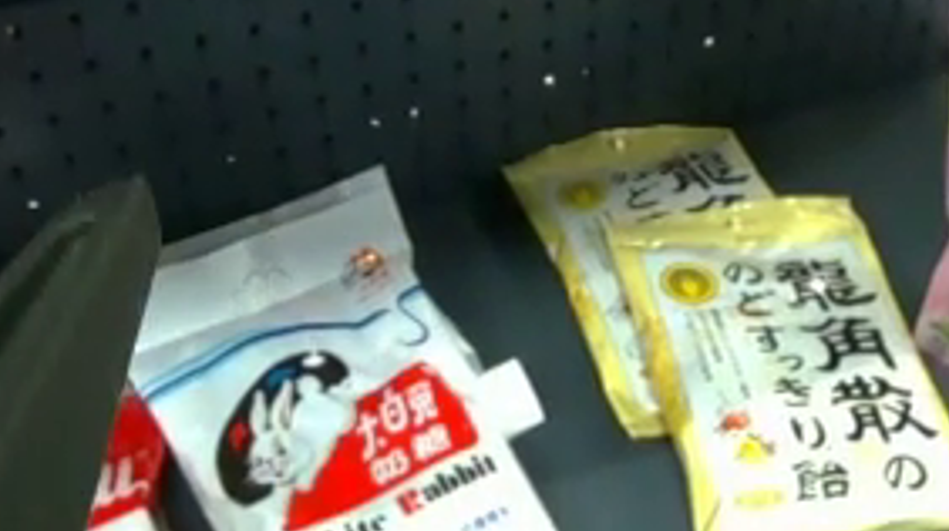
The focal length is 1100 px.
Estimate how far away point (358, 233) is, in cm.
51.1
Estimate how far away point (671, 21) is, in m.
0.589
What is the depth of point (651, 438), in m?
0.499
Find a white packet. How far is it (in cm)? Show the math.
Position in the image: (304, 378)
Opposite edges: (214, 527), (478, 386)
Apparent size = √((478 - 214)² + (527 - 386)²) = 299 px
Physical size ≈ 12.1 cm
Depth = focal length · physical size / apparent size = 1100 · 12.1 / 299 = 44.5 cm
